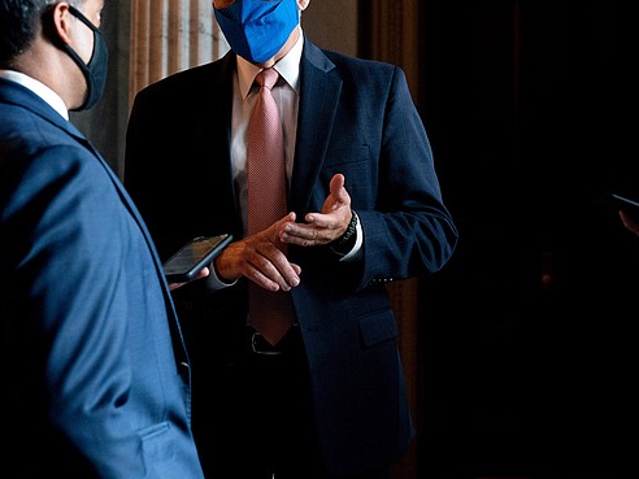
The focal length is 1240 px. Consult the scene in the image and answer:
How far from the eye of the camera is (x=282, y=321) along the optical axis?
253cm

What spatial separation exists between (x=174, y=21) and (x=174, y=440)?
2190 millimetres

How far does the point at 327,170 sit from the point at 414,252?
25cm

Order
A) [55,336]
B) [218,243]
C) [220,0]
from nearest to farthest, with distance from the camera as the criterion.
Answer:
1. [55,336]
2. [218,243]
3. [220,0]

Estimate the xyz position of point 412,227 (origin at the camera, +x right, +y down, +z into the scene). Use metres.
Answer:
(0.19, -0.02, 2.57)

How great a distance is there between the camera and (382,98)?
267 cm

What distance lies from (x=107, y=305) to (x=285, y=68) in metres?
1.16

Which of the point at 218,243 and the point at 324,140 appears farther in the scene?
the point at 324,140

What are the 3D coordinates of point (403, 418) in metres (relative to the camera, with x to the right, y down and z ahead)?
(0.18, 0.38, 2.63)

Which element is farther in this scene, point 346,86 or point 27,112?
point 346,86

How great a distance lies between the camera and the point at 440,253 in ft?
8.69

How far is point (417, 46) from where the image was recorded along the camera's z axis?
245 inches

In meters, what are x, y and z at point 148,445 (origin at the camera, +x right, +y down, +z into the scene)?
(-0.23, 0.28, 1.67)

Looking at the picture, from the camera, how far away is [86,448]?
5.13 feet

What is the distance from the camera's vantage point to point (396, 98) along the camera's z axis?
2674 mm

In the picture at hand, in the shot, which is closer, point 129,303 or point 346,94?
point 129,303

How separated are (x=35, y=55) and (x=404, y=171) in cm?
108

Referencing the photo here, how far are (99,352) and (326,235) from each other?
841 mm

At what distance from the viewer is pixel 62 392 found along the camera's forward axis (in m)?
1.55

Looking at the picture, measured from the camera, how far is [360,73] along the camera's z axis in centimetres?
267

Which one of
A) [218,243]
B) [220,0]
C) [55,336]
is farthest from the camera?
[220,0]

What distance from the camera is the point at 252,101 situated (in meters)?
2.65

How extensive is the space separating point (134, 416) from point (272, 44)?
1144 mm
